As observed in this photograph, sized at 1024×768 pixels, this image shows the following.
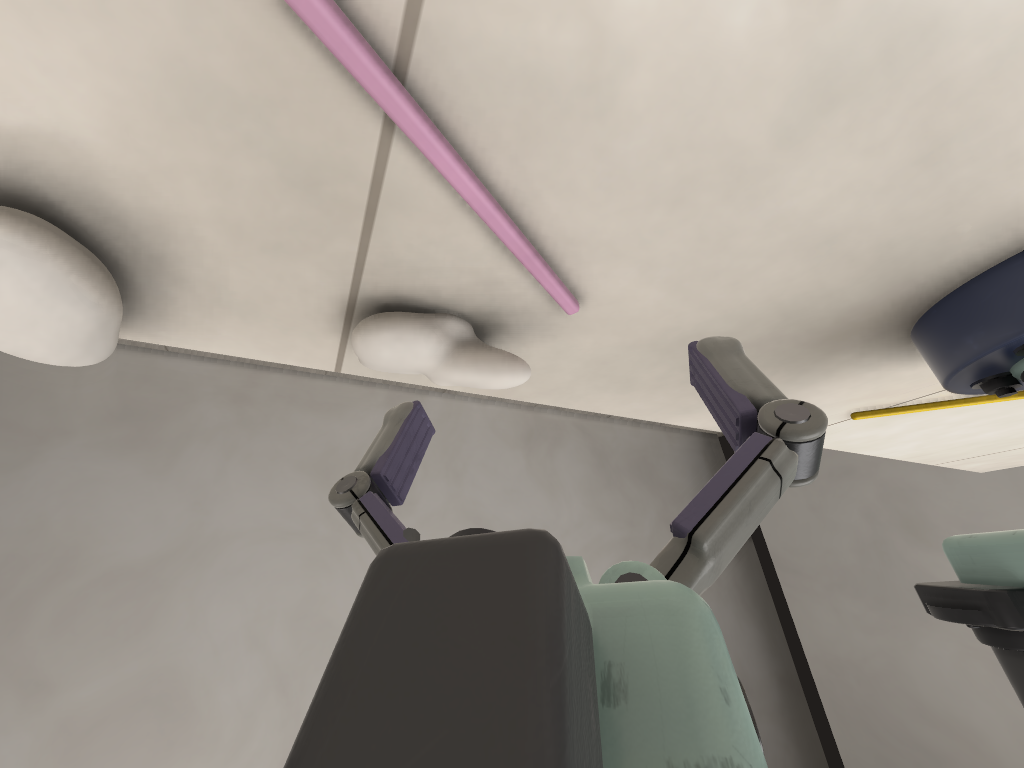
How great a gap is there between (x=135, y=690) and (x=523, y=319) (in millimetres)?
1761

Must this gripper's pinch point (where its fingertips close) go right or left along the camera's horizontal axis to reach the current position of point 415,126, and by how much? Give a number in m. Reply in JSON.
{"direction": "left", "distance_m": 0.046}

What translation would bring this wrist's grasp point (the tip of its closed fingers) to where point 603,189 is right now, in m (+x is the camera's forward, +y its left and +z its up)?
(0.034, -0.028, 0.088)

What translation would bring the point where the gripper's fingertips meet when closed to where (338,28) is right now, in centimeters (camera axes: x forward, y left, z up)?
(-2.5, 6.1, 10.2)

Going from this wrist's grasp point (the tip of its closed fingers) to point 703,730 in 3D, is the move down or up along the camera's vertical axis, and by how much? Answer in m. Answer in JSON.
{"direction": "down", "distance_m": 0.034}

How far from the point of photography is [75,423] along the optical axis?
1329 mm

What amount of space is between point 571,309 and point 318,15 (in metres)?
0.16

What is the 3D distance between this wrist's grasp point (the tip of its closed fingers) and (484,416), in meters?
2.03

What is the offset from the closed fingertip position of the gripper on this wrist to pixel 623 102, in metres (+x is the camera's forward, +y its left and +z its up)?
(0.004, -0.028, 0.103)

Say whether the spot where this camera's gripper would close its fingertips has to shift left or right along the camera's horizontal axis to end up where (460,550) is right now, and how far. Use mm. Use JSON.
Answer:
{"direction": "left", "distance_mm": 18}

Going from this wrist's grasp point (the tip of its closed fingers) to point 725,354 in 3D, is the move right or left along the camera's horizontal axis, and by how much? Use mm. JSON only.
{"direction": "right", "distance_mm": 46}

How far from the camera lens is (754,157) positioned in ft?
0.51

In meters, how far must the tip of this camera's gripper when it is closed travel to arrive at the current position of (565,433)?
2.28

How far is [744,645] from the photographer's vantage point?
229.5cm

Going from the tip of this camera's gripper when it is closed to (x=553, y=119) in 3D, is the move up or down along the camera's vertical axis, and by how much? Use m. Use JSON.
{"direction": "up", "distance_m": 0.100}

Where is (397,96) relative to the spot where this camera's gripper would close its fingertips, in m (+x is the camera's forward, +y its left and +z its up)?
(-0.010, 0.049, 0.095)

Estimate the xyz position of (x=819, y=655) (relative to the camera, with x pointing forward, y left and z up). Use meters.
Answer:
(1.924, -1.599, -1.411)

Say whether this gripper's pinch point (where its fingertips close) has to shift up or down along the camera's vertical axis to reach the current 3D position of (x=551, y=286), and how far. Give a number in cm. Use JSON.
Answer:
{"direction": "up", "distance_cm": 5.6}

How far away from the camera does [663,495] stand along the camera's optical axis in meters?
2.53
